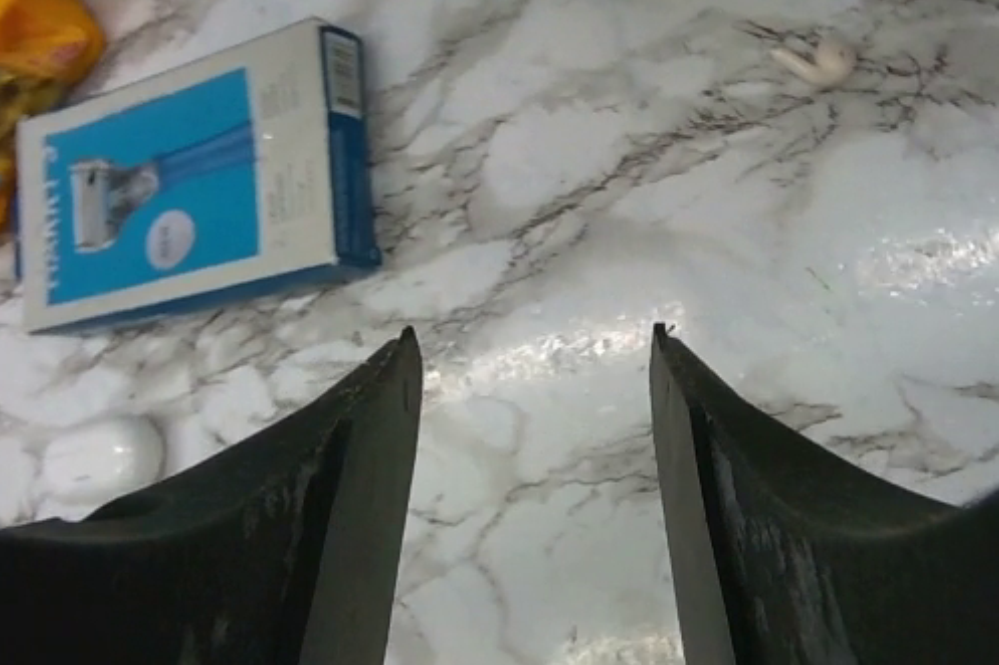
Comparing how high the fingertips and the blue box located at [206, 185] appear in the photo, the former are lower.
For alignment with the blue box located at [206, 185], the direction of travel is left.
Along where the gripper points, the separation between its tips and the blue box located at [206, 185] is 17.9 centimetres.
